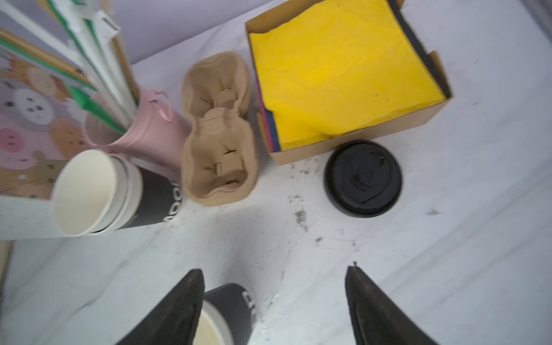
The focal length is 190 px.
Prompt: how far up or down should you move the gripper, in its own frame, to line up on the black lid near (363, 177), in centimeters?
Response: Down by 2.2 centimeters

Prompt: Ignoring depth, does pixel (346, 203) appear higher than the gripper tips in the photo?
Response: Yes

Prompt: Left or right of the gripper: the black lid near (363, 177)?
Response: Right

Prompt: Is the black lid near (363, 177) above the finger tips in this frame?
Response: Yes

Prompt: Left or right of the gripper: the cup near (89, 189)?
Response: Left

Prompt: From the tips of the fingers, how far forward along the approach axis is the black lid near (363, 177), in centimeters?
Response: ~13.0 centimeters

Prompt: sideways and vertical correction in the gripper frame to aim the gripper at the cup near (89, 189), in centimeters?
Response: Left by 22.3 centimeters, then down by 4.3 centimeters

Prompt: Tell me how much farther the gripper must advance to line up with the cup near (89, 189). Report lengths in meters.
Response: ~0.141 meters

